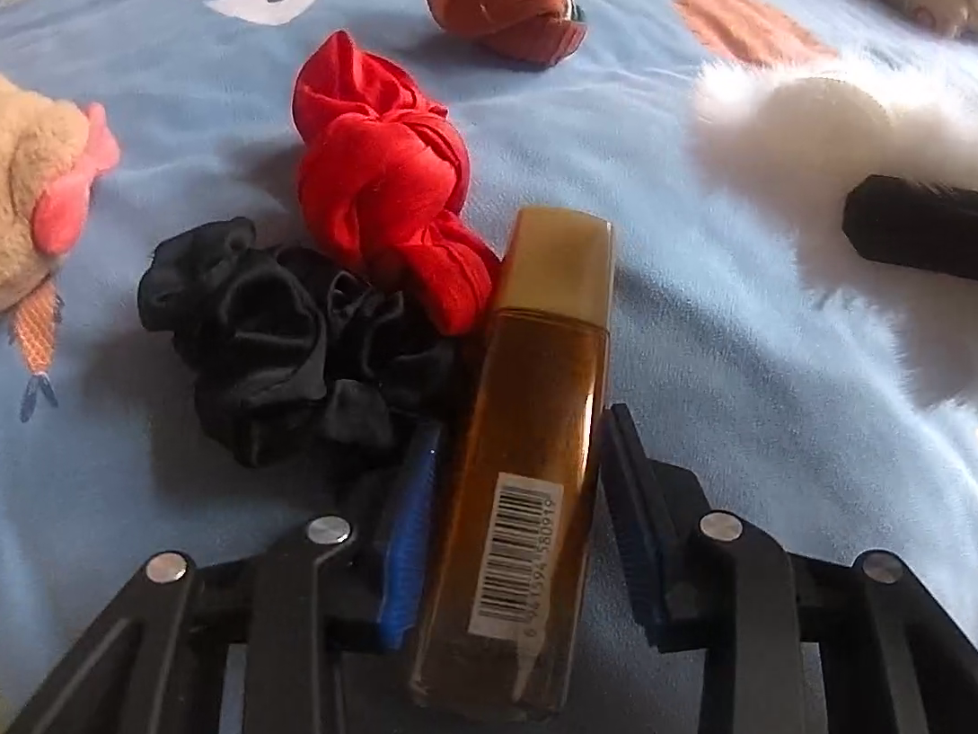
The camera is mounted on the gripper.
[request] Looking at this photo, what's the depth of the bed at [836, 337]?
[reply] 16.6 centimeters
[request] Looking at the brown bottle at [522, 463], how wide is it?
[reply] 2.7 centimeters
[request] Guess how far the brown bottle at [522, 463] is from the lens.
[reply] 9.8 centimeters
